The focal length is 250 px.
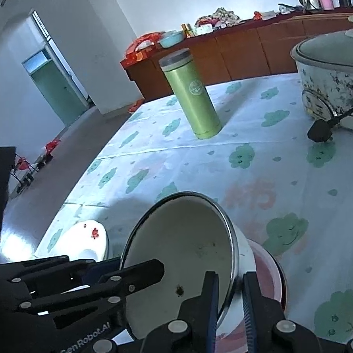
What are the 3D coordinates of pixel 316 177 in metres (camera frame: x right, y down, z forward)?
(0.192, -0.004, 0.300)

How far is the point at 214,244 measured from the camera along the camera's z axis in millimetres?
162

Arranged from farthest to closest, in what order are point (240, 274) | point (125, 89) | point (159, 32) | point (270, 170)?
point (125, 89) > point (159, 32) > point (270, 170) > point (240, 274)

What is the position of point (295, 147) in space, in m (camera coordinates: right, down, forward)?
(0.190, -0.053, 0.363)

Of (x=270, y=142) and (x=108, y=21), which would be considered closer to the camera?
(x=270, y=142)

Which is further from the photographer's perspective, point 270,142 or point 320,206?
point 270,142

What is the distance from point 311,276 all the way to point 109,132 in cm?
371.9

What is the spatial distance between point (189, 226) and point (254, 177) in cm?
21.7

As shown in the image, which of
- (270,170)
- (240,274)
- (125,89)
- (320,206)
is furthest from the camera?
(125,89)

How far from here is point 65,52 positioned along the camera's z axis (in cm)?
351.9

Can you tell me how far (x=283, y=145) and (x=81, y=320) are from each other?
381 mm

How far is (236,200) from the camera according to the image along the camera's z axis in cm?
34.2

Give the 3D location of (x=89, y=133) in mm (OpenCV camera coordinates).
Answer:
(-1612, -805, 4235)

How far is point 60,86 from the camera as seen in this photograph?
5641mm

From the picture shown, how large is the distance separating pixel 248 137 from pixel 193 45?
215.7cm

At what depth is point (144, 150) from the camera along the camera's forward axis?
0.606 meters

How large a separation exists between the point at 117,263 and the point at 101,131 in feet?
13.180

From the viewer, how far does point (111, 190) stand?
0.545 meters

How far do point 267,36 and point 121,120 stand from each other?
2.569 metres

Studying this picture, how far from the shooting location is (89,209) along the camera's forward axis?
544mm

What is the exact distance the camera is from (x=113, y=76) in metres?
3.518

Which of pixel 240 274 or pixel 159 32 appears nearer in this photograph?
pixel 240 274

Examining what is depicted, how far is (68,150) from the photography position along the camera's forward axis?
4239mm
